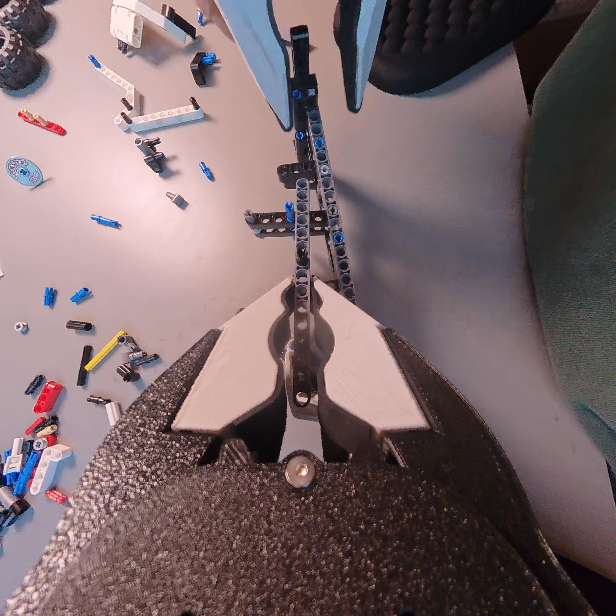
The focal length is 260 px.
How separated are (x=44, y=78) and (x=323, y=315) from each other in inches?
15.78

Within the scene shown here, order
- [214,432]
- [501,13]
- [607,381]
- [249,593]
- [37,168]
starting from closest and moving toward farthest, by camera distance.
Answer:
[249,593] → [214,432] → [607,381] → [501,13] → [37,168]

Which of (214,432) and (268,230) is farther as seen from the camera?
(268,230)

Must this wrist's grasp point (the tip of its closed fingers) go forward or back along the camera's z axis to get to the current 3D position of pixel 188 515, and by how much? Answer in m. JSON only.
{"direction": "back", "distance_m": 0.107}

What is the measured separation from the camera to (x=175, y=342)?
20.3 centimetres

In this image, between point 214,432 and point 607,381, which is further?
point 607,381

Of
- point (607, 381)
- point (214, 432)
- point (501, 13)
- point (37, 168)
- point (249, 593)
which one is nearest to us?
point (249, 593)

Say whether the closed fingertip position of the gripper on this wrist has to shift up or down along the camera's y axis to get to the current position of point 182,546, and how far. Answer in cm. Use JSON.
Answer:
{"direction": "down", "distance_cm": 5.4}

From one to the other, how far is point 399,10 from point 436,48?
5.0 cm

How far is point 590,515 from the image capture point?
6.21 inches

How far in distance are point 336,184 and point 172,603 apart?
0.23 meters

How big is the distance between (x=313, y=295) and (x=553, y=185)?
0.583 ft

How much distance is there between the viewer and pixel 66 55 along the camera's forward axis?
0.27 m

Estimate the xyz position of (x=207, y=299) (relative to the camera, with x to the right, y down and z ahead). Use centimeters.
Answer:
(-8.1, -0.7, 20.8)

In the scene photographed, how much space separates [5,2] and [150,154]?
10.05 inches

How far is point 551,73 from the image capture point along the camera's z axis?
0.591ft

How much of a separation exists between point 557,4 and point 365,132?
0.755 feet

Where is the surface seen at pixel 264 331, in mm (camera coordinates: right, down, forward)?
(-16, 9, 95)

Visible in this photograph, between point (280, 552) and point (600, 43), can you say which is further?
point (600, 43)

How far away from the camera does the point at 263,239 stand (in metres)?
0.21

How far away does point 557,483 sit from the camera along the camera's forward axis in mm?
163

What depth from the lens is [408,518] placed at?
4.6cm

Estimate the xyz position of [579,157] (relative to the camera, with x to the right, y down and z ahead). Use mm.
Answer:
(160, -89, 152)

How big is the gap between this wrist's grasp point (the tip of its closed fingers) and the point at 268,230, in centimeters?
4.8

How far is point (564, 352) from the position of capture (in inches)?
6.13

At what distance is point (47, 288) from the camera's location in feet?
0.71

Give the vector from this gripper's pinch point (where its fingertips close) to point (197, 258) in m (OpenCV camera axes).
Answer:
(-0.092, -0.027, 0.063)
